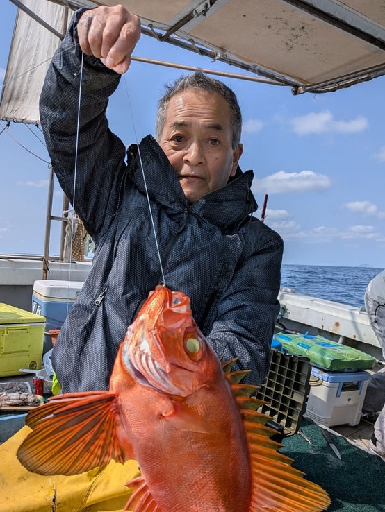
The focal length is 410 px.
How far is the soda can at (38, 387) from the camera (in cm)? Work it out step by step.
Endpoints: (39, 377), (38, 395)
True span ≈ 10.8 cm
Apparent span = √((39 − 38)² + (395 − 377)²) = 18 px
Distance from the camera = focal length × true span / apparent span = 410 × 10.8 / 18 = 246.0 cm
